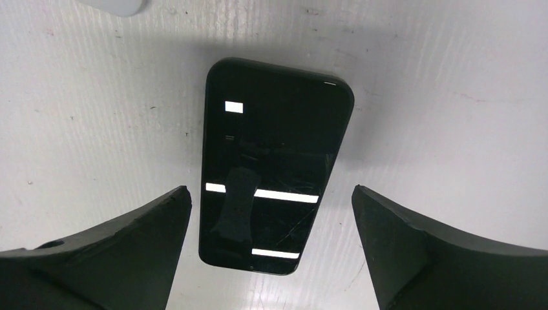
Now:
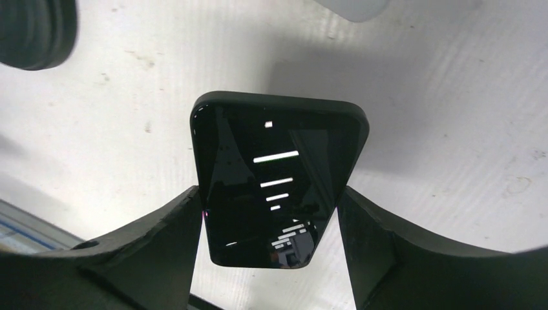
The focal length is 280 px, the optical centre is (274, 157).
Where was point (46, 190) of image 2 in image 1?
out of view
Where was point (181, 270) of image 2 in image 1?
on the gripper
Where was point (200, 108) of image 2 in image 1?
moved
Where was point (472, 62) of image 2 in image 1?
[249, 37]
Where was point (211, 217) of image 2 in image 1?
moved
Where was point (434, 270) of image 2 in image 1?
on the gripper
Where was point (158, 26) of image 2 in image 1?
out of view
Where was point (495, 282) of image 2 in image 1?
on the gripper
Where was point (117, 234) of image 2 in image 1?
on the gripper
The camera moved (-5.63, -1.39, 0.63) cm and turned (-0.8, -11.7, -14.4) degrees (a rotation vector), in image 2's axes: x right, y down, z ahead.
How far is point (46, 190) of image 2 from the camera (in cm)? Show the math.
In image 1: out of view, so can't triangulate
Estimated depth ≈ 29.2 cm
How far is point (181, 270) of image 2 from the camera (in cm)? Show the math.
In image 1: it moves with the camera, so can't triangulate
Estimated depth ≈ 10.9 cm
